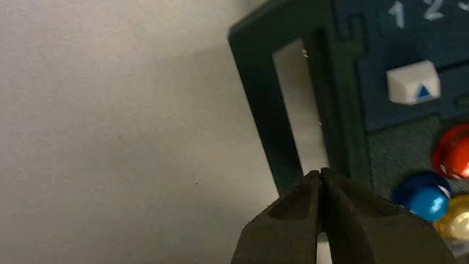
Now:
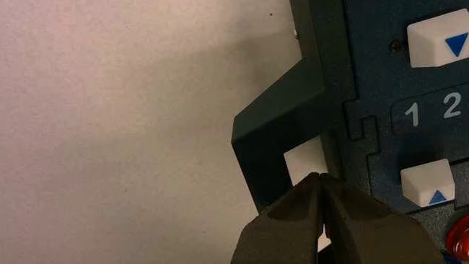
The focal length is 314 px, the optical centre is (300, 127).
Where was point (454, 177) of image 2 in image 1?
[438, 85]
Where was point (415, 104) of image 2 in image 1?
[398, 3]
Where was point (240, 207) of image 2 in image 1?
[234, 160]
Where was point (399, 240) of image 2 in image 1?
on the gripper
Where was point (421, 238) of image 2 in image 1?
on the gripper
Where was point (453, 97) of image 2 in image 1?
out of view
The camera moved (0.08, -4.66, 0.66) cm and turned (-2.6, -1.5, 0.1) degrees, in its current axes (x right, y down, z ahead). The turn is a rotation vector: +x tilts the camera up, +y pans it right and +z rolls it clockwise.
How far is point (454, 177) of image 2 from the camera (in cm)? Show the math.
Same point in image 1: (438, 85)
Lens distortion: small
Without the rotation = (438, 85) rotated by (2.6, 1.5, -0.1) degrees = (449, 70)
Shift in y = 70 - 177 = -107 px
Pixels from centre = 70 - 127 = -57 px
Depth = (focal length * move down - pixels from centre * move ahead) / shift = (314 * (-4.66) - (-57) * 0.66) / (-107) = (-1463.24 - (-37.62)) / (-107) = -1425.62 / (-107) = 13.3 cm
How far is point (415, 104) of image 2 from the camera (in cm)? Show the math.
Same point in image 1: (398, 3)
Lens distortion: small
Without the rotation = (398, 3) rotated by (2.6, 1.5, -0.1) degrees = (409, -15)
Shift in y = -15 - 104 = -119 px
Pixels from centre = -15 - 127 = -142 px
Depth = (focal length * move down - pixels from centre * move ahead) / shift = (314 * (-4.66) - (-142) * 0.66) / (-119) = (-1463.24 - (-93.72)) / (-119) = -1369.52 / (-119) = 11.5 cm
